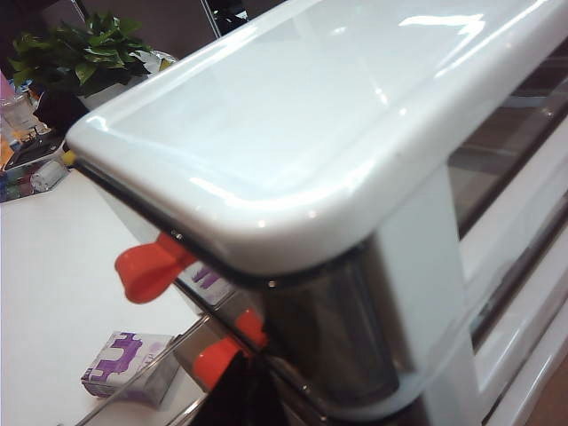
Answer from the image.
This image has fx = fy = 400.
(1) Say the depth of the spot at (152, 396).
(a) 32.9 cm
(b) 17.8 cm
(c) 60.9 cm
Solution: (a)
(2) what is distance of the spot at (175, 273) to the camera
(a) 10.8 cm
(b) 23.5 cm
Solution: (a)
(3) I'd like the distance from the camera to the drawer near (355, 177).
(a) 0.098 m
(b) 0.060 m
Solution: (b)
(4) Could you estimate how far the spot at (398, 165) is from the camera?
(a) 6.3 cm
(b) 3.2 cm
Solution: (a)
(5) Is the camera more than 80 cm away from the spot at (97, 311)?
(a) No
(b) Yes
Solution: (a)
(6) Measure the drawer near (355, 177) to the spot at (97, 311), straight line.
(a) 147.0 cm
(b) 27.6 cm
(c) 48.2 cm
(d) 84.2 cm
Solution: (c)
